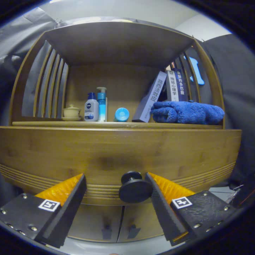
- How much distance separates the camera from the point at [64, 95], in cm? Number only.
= 49.1
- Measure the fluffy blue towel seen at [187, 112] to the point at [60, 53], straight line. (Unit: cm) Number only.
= 56.7
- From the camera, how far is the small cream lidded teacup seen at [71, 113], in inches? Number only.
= 16.8
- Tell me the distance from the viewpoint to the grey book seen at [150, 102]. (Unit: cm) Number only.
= 41.1
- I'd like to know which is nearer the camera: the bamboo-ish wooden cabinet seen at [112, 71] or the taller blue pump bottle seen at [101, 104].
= taller blue pump bottle
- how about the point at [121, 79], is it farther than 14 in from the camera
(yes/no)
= yes
